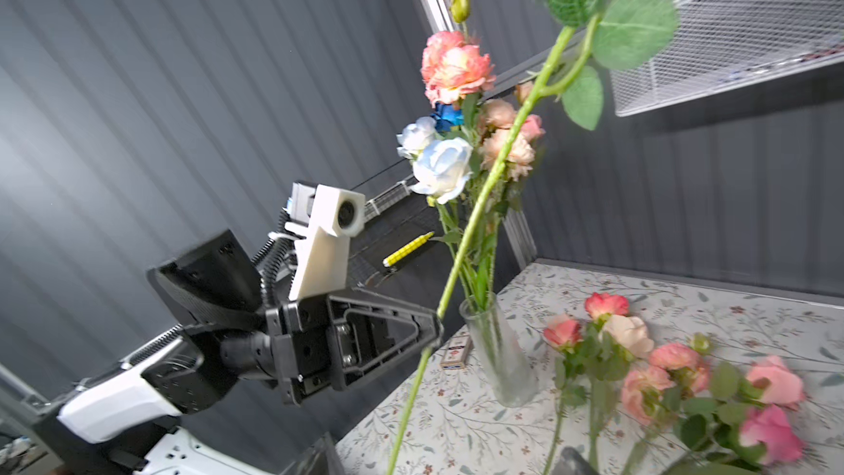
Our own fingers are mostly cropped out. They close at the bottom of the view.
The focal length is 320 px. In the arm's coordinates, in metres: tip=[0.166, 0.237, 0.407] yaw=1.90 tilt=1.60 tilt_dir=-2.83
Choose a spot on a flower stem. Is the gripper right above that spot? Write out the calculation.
Flower stem: at (568, 31)
Going straight down, the gripper lands: below the image
Error right in the image ≈ 0.113 m
Error up in the image ≈ 0.132 m
Image right, in the arm's axes = (cos(yaw), sin(yaw)) = (cos(1.90), sin(1.90)) = (-0.323, 0.946)
Image up, in the arm's axes = (-sin(yaw), cos(yaw)) = (-0.946, -0.323)
Move = error right × image right + error up × image up = 0.113 × (-0.323, 0.946) + 0.132 × (-0.946, -0.323) = (-0.161, 0.064) m
Target = tip + move = (0.166, 0.237) + (-0.161, 0.064) = (0.005, 0.301) m
Distance to move = √((-0.161)² + 0.064²) = 0.173 m
Lined up (within 0.02 m)? 0.173 ≥ 0.02, so no
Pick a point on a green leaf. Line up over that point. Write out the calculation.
Green leaf: at (639, 25)
Going straight down, the gripper lands: below the image
Error right in the image ≈ 0.134 m
Error up in the image ≈ 0.112 m
Image right, in the arm's axes = (cos(yaw), sin(yaw)) = (cos(1.90), sin(1.90)) = (-0.323, 0.946)
Image up, in the arm's axes = (-sin(yaw), cos(yaw)) = (-0.946, -0.323)
Move = error right × image right + error up × image up = 0.134 × (-0.323, 0.946) + 0.112 × (-0.946, -0.323) = (-0.149, 0.091) m
Target = tip + move = (0.166, 0.237) + (-0.149, 0.091) = (0.017, 0.328) m
Distance to move = √((-0.149)² + 0.091²) = 0.175 m
Lined up before the move (within 0.02 m)? 0.175 ≥ 0.02, so no
